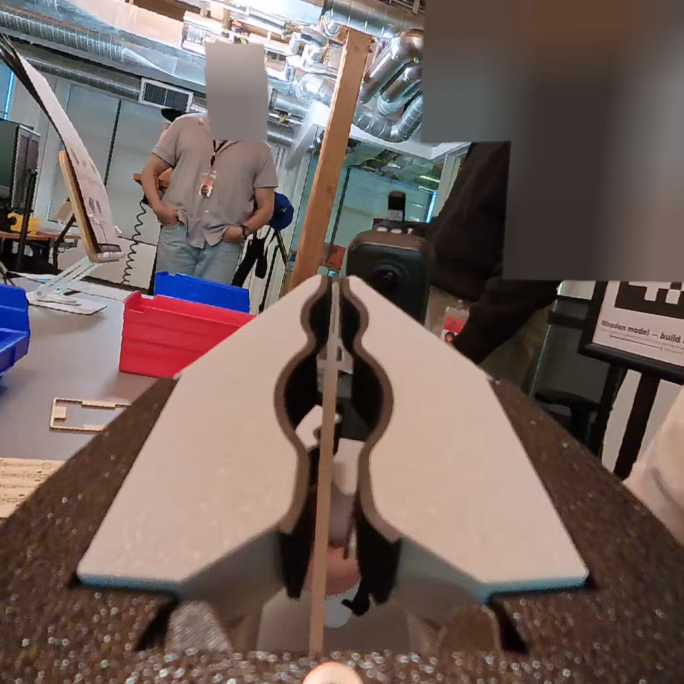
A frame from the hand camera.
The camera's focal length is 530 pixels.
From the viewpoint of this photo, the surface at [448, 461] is 8 centimeters away.
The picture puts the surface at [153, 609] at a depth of 6 centimeters.
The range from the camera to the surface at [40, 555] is 7 centimeters.
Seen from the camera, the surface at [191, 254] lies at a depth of 274 centimeters.
